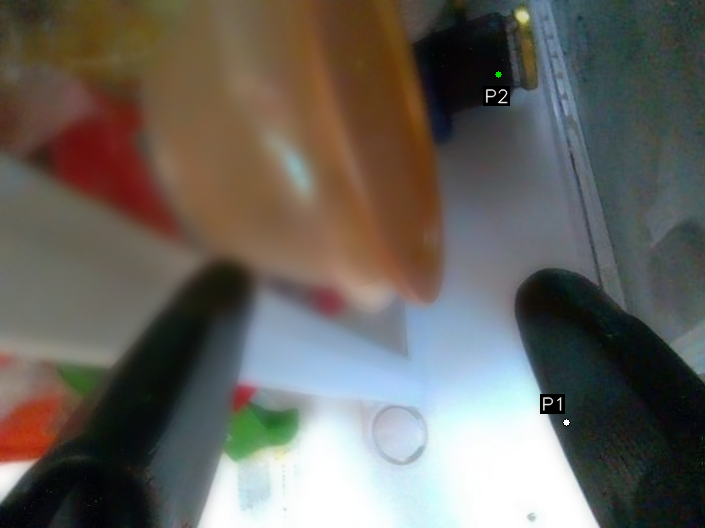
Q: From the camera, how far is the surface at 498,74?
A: It's 372 millimetres away.
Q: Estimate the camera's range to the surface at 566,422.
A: About 83 millimetres from the camera.
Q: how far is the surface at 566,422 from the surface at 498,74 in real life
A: That's roughly 354 millimetres.
